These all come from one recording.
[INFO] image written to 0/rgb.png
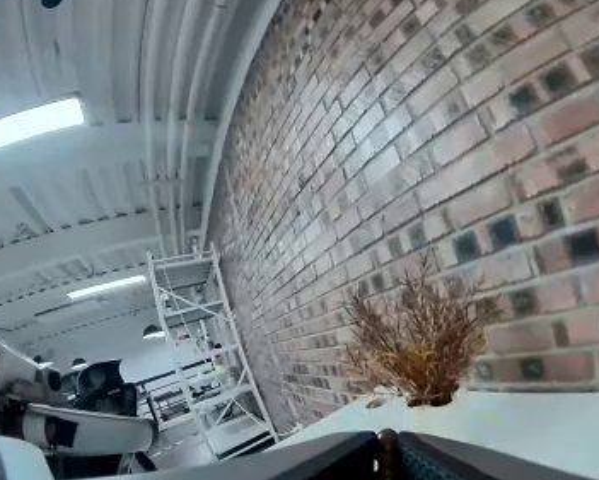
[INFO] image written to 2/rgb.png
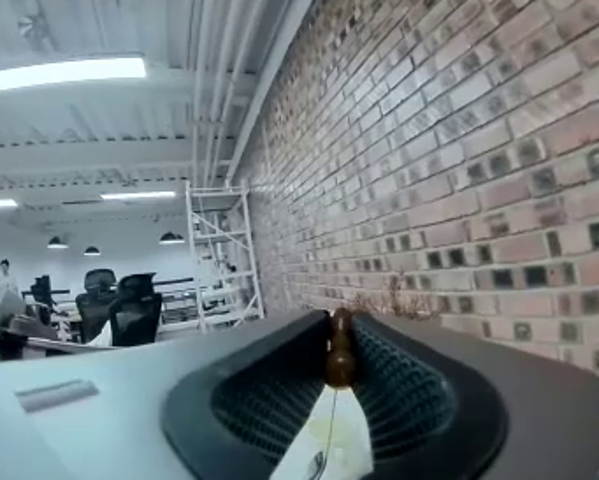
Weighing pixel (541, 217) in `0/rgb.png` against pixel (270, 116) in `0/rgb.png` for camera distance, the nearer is pixel (541, 217) in `0/rgb.png`.
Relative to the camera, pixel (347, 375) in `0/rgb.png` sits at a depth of 78.9 centimeters.
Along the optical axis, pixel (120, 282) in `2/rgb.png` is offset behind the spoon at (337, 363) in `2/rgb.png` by 149.8 centimeters.
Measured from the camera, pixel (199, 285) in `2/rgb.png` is 277.3 centimeters away.
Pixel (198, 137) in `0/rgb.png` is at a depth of 233.7 centimeters.
